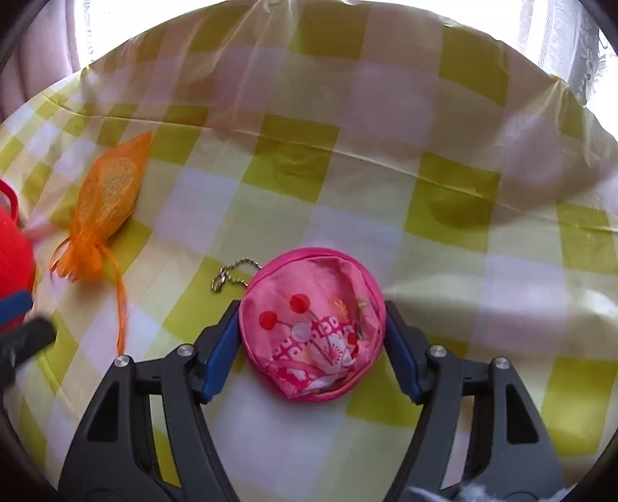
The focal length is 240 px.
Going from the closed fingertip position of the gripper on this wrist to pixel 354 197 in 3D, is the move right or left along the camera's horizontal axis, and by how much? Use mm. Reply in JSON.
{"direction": "right", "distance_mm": 25}

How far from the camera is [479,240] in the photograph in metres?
0.119

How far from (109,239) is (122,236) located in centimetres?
1.5

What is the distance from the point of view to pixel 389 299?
12.6cm

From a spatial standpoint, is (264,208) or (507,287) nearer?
(507,287)

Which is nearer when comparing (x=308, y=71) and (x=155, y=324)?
(x=155, y=324)

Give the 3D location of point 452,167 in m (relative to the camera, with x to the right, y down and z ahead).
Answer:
(0.089, -0.047, 0.127)

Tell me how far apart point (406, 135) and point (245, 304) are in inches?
5.32

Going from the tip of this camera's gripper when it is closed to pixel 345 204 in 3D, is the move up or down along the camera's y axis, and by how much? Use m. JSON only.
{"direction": "up", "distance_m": 0.058}

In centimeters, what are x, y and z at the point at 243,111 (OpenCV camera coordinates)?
(-5.2, -9.7, 15.4)

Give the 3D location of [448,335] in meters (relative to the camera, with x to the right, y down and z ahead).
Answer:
(0.076, 0.053, 0.109)

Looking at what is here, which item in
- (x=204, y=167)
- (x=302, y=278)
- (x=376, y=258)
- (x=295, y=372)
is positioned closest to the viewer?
(x=295, y=372)

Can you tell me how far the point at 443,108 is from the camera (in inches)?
4.72

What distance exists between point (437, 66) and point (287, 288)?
0.554 ft

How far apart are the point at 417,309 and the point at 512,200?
97 mm

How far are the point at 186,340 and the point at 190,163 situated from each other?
0.130 metres

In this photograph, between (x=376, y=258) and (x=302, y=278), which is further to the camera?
(x=376, y=258)

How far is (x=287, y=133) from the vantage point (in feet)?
0.497

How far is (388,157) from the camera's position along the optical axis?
138 mm

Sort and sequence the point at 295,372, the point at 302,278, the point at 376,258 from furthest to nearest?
the point at 376,258, the point at 302,278, the point at 295,372

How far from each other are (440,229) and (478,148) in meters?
0.063

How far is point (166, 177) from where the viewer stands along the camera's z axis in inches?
6.40

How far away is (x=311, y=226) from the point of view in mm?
145

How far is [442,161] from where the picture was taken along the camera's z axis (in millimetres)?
129

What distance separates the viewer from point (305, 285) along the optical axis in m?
0.101

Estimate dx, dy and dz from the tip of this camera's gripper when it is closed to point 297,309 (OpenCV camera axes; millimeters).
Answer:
(-7, -8, -35)

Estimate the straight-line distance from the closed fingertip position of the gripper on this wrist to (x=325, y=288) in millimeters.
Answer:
31
